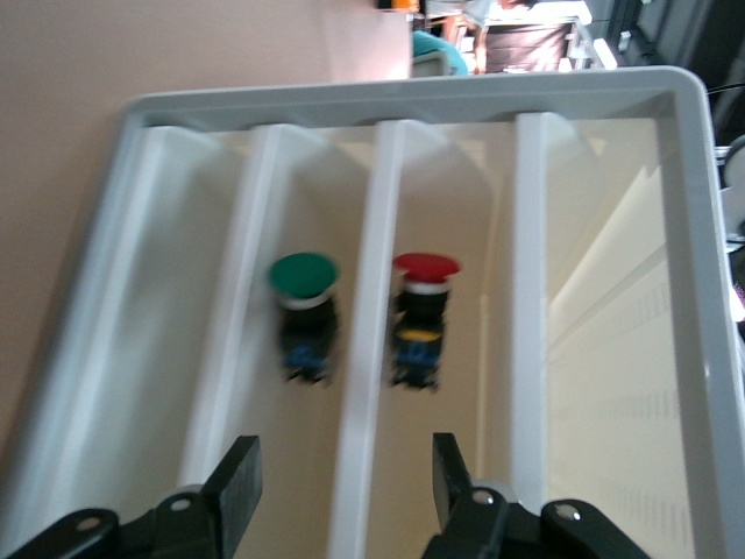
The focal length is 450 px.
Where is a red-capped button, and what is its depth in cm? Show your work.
Position in the image: (421, 315)
Edges: (418, 389), (427, 254)
Apparent size = sqrt((427 - 418)**2 + (389 - 254)**2) = 135 px
True size ~ 8.0 cm
Distance = focal length * true size / apparent size = 450 * 8.0 / 135 = 26.7 cm
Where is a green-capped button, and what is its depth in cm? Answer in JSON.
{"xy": [304, 315], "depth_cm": 25.3}
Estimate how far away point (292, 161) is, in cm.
24.5
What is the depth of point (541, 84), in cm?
20.3
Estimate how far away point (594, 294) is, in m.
0.30
